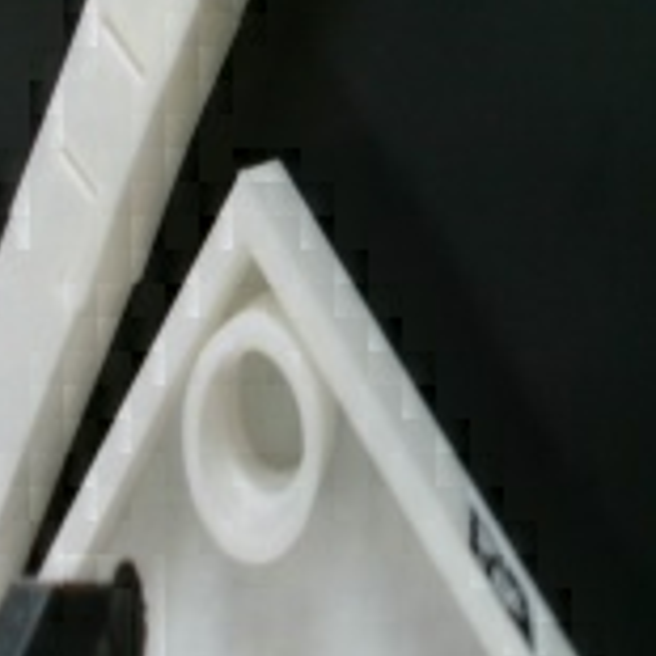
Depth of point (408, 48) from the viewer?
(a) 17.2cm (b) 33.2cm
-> (a) 17.2cm
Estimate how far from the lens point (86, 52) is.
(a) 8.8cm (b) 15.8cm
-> (b) 15.8cm
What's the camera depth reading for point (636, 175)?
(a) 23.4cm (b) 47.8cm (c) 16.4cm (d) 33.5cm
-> (c) 16.4cm
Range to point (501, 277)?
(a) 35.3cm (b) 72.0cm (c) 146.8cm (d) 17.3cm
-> (d) 17.3cm
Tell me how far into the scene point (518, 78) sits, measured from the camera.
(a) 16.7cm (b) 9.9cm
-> (a) 16.7cm
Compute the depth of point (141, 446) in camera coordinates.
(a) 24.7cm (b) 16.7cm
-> (b) 16.7cm
